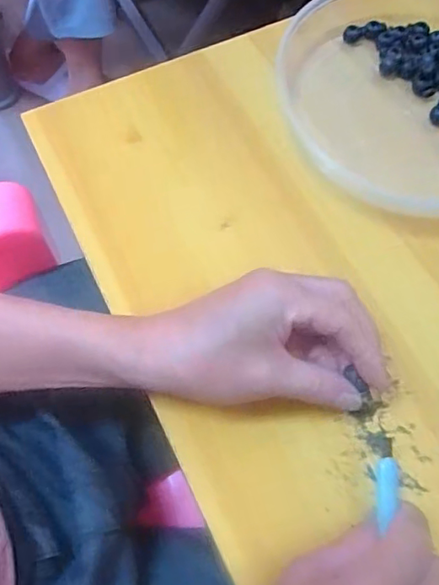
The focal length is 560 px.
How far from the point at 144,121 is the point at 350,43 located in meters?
0.21

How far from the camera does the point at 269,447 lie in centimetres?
36.7

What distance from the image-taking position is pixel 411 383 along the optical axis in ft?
1.29

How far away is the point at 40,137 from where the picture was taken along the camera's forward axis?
43.1cm

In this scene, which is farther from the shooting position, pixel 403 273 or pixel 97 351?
pixel 403 273

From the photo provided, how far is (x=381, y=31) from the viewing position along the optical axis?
0.50m

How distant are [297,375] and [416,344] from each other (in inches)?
4.62

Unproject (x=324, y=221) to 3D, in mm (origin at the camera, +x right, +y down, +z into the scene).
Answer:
(76, -54, 423)

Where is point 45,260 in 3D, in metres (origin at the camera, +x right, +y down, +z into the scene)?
(-0.145, -0.027, 0.451)

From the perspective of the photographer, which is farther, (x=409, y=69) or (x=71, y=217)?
(x=409, y=69)

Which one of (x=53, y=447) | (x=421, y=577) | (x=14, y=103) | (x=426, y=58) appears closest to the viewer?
(x=421, y=577)

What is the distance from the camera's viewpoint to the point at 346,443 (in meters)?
0.37

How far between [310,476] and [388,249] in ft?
0.55

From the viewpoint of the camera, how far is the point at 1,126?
109.3 cm

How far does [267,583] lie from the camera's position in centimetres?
32.8

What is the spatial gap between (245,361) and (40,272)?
0.735 ft

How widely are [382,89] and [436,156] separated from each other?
76mm

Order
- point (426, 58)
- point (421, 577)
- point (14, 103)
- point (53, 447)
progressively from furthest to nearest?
point (14, 103) > point (426, 58) > point (53, 447) > point (421, 577)

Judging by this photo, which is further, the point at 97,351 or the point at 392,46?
the point at 392,46

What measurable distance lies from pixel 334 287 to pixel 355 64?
26.0cm

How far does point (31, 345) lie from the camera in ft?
1.07

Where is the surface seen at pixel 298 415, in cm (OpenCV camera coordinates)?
(4.8, 7.6, 37.6)

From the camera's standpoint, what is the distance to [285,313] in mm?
315
